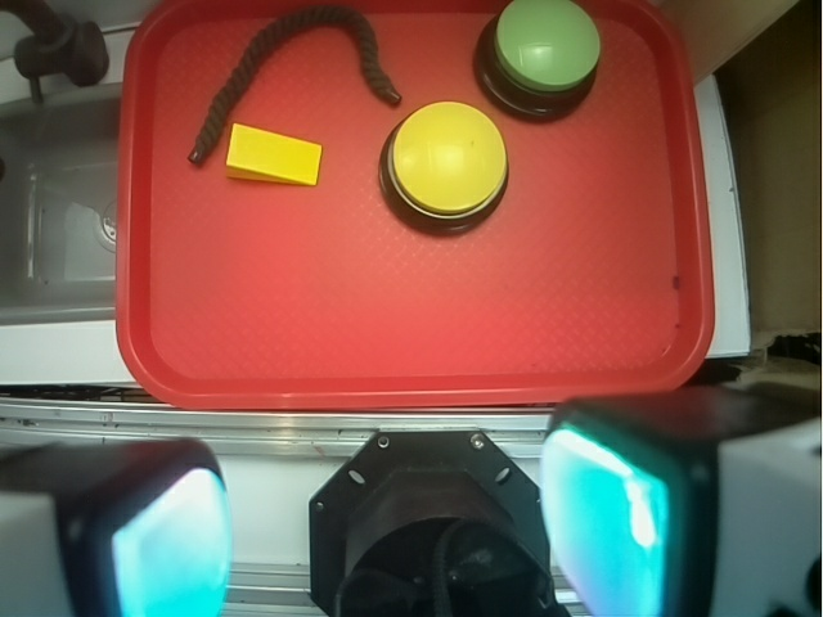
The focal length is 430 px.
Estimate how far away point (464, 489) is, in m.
0.241
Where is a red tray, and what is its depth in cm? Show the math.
Position in the image: (387, 348)
Edges: (118, 205), (706, 205)
Size in pixels = 706 - 118 = 588 px
Actual size: about 40.7 cm
Distance = focal length * actual size / size in pixels = 430 * 40.7 / 588 = 29.8 cm
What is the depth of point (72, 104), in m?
0.302
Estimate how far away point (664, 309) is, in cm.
29.0
